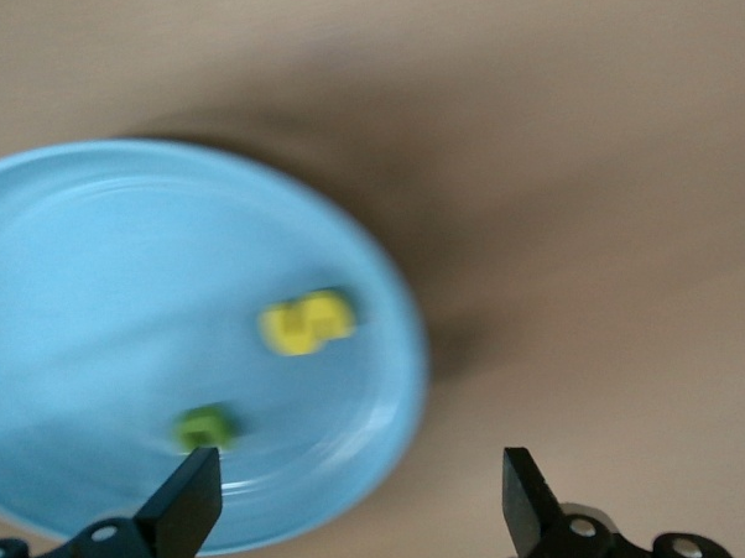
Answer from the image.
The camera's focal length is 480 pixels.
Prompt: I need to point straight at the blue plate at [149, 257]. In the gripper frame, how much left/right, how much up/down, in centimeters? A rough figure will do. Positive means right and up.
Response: -8, 7

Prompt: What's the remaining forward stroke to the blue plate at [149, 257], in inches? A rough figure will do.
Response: 1

